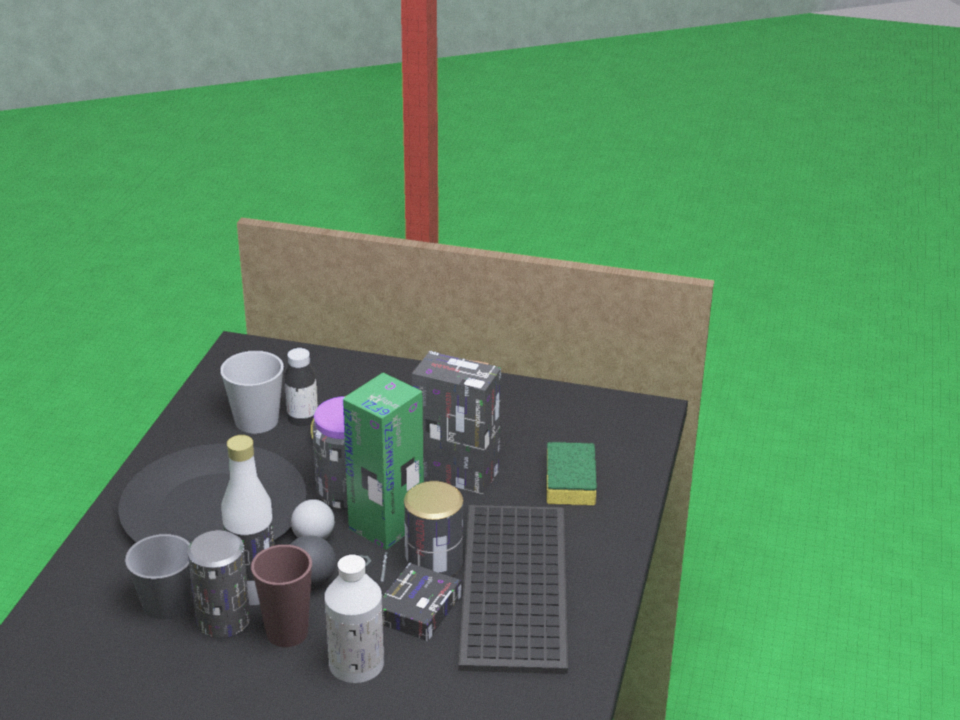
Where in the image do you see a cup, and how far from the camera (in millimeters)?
(284,592), 1737 millimeters

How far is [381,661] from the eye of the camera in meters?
1.761

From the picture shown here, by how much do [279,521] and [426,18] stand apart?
1.904m

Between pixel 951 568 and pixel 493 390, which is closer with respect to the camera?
pixel 493 390

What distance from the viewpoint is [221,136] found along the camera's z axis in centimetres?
498.0

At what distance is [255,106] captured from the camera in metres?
5.191

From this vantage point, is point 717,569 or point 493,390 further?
point 717,569

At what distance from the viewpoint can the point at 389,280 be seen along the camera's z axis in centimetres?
240.4

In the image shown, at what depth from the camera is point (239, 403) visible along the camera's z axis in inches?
83.85

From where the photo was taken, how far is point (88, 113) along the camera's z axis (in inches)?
201.86

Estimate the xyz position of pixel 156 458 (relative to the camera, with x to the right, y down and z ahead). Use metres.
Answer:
(-0.462, 0.141, 2.112)

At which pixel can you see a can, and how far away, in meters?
(434, 527), 1.847 meters

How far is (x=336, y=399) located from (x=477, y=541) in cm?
27.4

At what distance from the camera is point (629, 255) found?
4.321m

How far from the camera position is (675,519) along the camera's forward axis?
2518 mm

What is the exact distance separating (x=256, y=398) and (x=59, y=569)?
374 mm

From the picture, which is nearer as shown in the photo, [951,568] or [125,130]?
[951,568]

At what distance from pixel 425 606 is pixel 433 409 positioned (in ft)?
0.985

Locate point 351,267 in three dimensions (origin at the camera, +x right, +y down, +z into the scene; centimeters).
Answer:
(-20.9, -15.1, 240.9)
